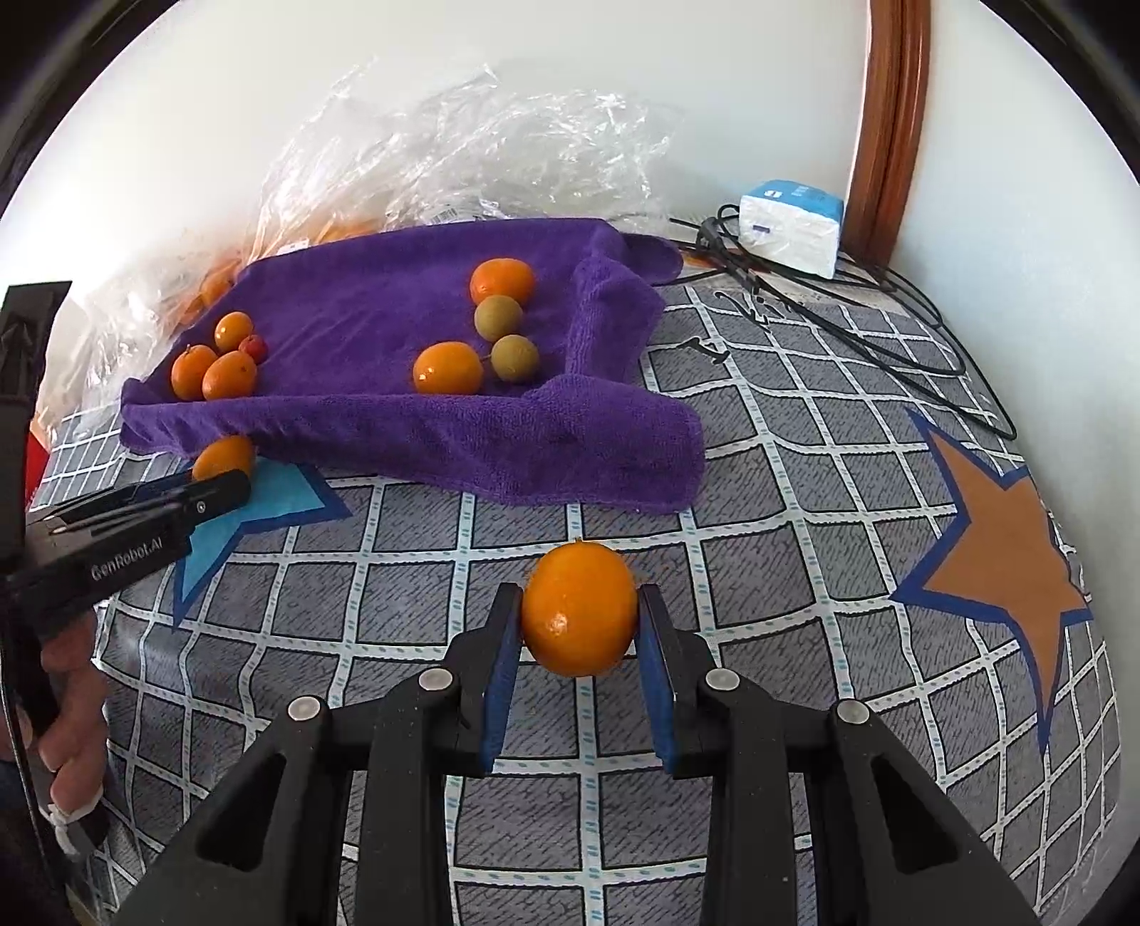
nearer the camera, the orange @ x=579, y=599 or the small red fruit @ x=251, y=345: the orange
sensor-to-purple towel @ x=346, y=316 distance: 267 mm
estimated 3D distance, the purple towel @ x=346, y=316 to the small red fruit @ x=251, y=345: 75 mm
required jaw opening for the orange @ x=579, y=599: 29 mm
